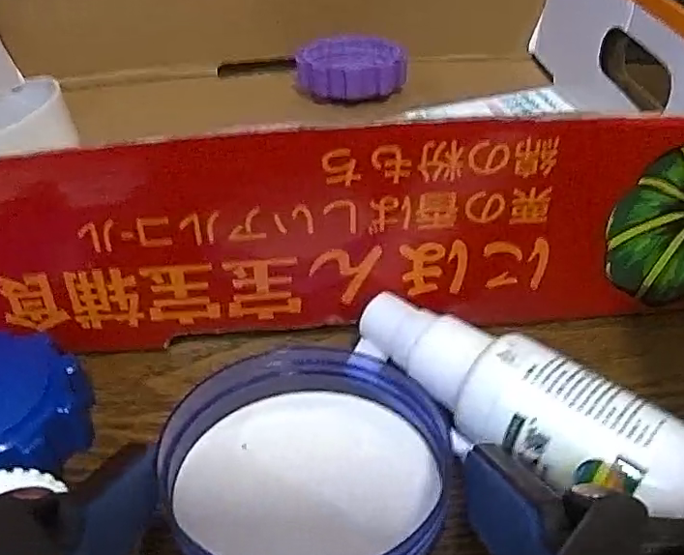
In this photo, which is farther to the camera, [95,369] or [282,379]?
[95,369]

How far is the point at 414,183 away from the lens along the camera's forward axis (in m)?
0.177

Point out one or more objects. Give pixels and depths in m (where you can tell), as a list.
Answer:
- tube (495, 106)
- white cup (23, 121): 0.237 m
- purple cap (349, 68): 0.328 m
- red cardboard box (219, 234): 0.182 m
- round blue-rimmed lid (304, 493): 0.149 m
- white spray bottle (538, 400): 0.157 m

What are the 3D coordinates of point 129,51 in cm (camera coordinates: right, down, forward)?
(-11.7, -12.6, 37.5)

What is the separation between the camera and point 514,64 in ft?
1.269

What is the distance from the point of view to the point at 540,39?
0.381m

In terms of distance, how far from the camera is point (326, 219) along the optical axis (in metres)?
0.181

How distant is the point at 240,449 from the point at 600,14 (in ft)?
0.883

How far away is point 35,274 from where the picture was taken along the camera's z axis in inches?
7.28

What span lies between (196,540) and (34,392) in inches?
2.50

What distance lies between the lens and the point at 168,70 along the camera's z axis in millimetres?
382

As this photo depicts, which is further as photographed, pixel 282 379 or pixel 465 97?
pixel 465 97

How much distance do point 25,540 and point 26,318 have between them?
0.408ft

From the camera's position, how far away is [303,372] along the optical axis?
0.557 ft

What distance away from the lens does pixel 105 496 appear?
117 mm

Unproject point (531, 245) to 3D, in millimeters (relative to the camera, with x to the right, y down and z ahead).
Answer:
(52, -9, 192)

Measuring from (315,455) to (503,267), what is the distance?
77mm

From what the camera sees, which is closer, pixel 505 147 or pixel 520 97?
pixel 505 147
